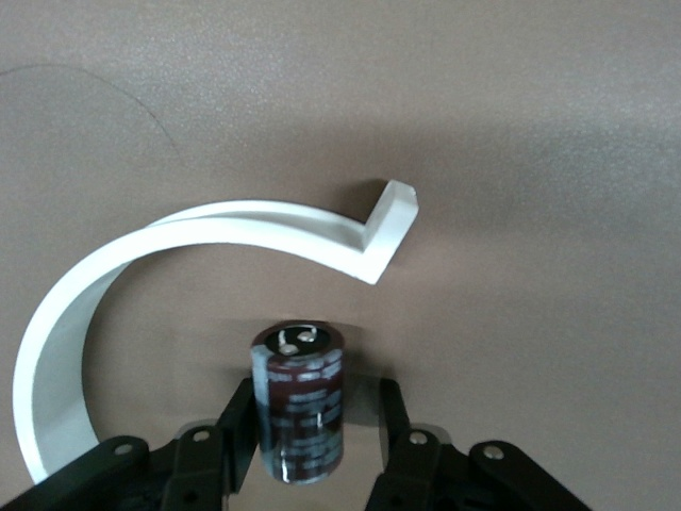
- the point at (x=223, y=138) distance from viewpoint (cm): 12.9
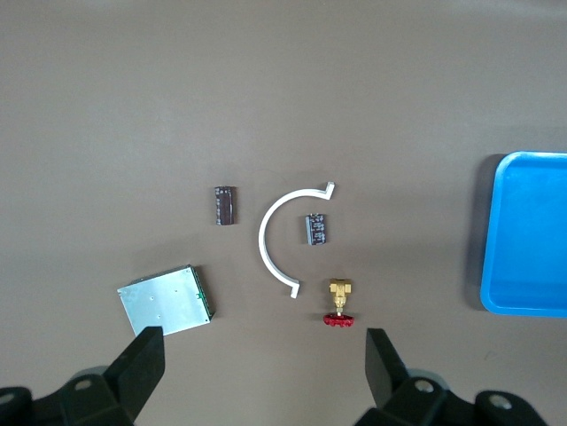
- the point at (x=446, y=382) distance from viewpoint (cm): 60.6
